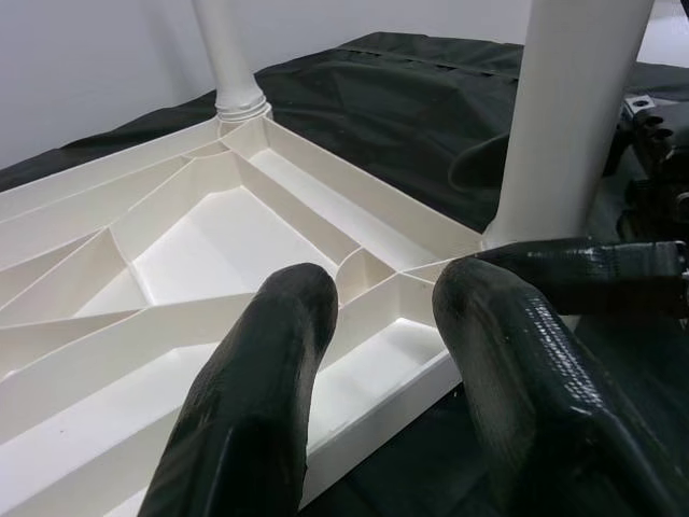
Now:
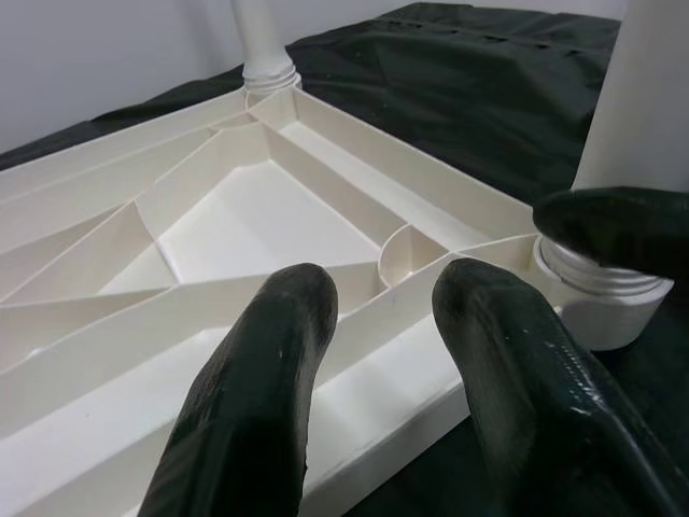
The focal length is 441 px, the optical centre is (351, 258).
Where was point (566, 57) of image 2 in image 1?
[508, 85]
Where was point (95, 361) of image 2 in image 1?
[76, 376]
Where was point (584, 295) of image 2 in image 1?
hidden
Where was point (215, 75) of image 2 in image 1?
[184, 103]
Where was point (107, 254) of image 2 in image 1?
[83, 278]
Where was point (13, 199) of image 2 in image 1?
out of view
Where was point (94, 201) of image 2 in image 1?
[69, 229]
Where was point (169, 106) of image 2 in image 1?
[139, 134]
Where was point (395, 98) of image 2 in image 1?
[352, 125]
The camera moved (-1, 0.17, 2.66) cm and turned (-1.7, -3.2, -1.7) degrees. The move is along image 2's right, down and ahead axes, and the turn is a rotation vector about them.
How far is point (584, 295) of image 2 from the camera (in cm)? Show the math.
Match in image 1: hidden, so can't triangulate
Estimated depth ≈ 16.5 cm
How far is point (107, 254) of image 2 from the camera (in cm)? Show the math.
Match in image 1: (83, 278)
Lens distortion: small
Without the rotation = (83, 278) rotated by (1.7, 3.2, 1.7) degrees = (116, 257)
Shift in x = 116 - 107 = 9 px, too small to triangulate
Estimated depth ≈ 23.4 cm
